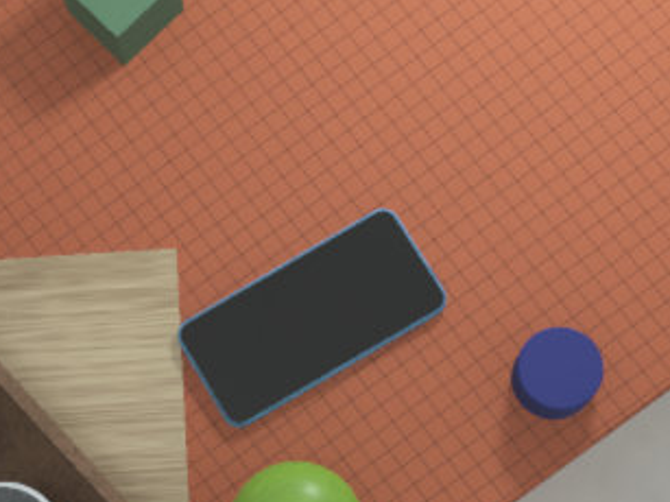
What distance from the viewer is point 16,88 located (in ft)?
4.176

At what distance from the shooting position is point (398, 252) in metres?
1.241

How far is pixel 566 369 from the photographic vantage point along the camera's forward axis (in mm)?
1197

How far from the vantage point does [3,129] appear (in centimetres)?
126.6

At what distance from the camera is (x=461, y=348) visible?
123.6 centimetres

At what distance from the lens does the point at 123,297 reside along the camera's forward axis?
1.239 metres

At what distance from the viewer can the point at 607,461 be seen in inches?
76.75
